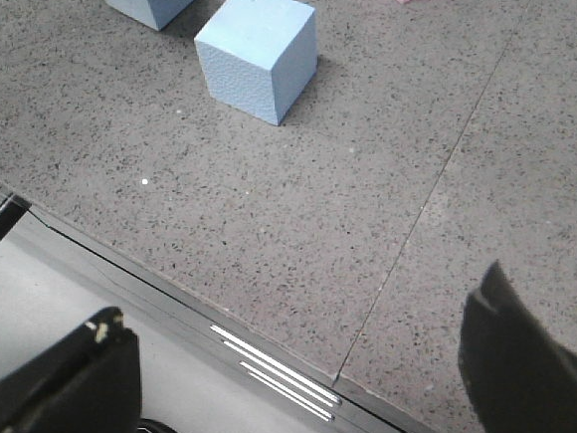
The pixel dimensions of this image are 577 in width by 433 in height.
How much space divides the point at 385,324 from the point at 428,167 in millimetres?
113

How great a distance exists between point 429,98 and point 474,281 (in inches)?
5.56

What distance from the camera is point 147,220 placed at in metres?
0.328

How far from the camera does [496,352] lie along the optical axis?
0.098 metres

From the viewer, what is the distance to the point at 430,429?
0.269 m

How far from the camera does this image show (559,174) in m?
0.330

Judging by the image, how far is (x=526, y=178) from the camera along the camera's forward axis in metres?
0.329

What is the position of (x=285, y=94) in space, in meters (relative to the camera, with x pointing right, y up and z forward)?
(-0.002, 0.086, 0.341)

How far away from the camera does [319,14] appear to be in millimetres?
405

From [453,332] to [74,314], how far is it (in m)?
0.915

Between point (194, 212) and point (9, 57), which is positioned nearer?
point (194, 212)

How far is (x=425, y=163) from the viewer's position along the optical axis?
13.30 inches

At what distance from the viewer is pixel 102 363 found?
98 mm

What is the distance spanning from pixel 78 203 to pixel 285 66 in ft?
0.553

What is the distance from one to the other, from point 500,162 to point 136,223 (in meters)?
0.249

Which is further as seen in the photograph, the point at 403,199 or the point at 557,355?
the point at 403,199

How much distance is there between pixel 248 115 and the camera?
362 millimetres

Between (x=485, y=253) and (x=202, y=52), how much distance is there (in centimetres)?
22.5

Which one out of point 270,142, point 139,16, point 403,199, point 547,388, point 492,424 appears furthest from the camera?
point 139,16

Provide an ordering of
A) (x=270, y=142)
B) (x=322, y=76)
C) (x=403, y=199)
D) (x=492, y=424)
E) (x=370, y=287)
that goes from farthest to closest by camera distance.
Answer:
(x=322, y=76), (x=270, y=142), (x=403, y=199), (x=370, y=287), (x=492, y=424)

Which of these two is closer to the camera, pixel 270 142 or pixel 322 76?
pixel 270 142

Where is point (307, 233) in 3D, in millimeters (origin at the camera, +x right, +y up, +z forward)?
(13, -11, 319)

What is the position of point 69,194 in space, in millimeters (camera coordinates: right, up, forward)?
(-152, 15, 339)
